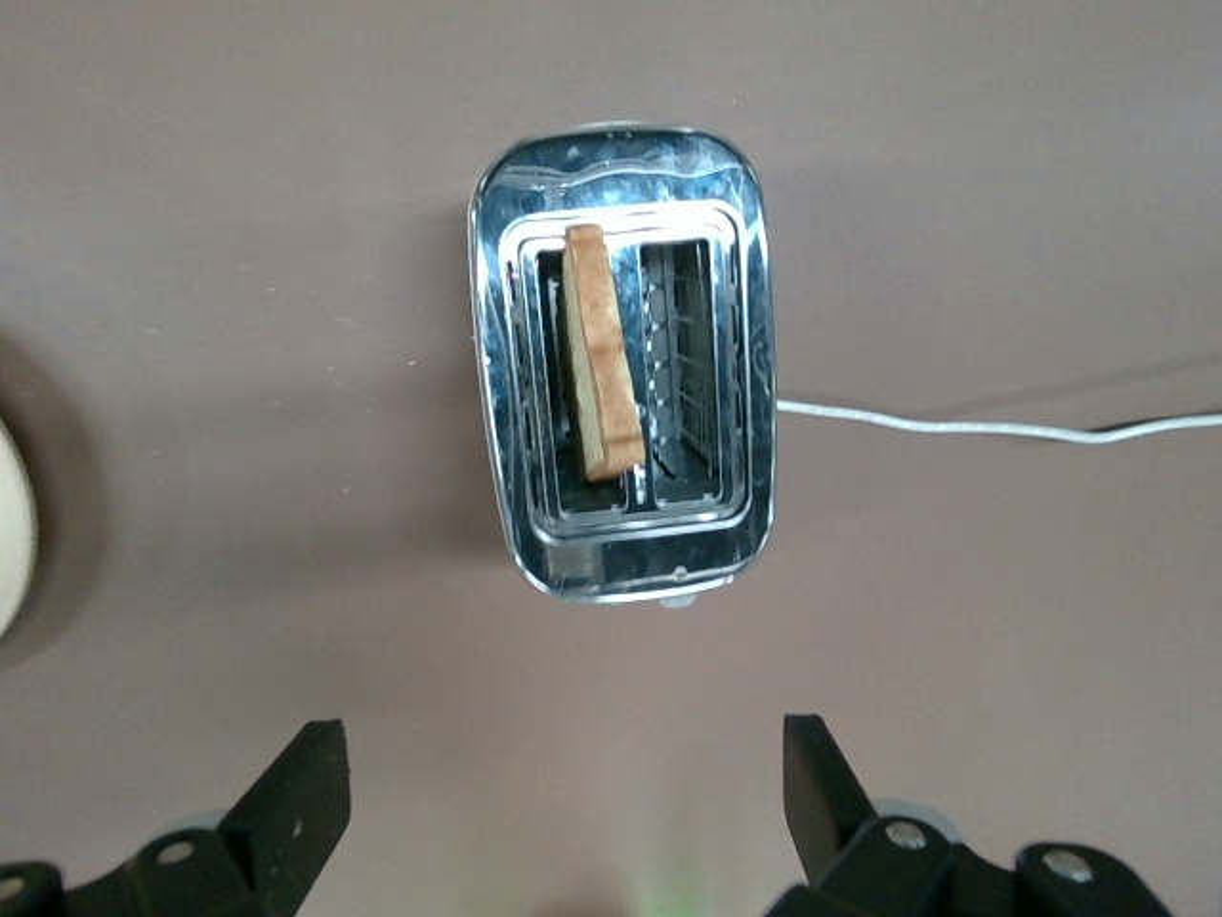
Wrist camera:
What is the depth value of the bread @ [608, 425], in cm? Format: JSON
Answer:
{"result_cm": 33.3}
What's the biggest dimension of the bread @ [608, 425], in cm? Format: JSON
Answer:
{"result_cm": 11.9}
